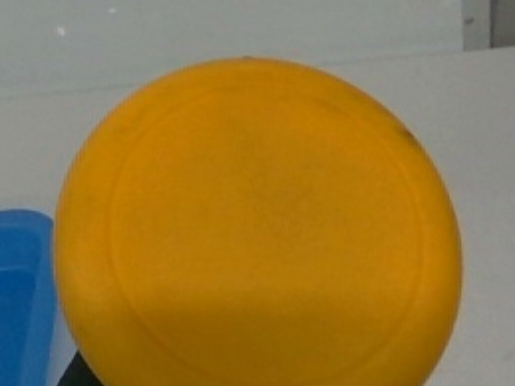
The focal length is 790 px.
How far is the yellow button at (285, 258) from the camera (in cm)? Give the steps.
True size ≈ 3.6 cm
Edges: (54, 258), (458, 258)
Size in the image = 458 − 54 = 404 px
Depth = focal length × true size / size in the image = 790 × 3.6 / 404 = 7.0 cm
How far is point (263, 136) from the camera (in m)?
0.073
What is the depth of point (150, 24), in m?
0.620
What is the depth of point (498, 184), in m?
0.486
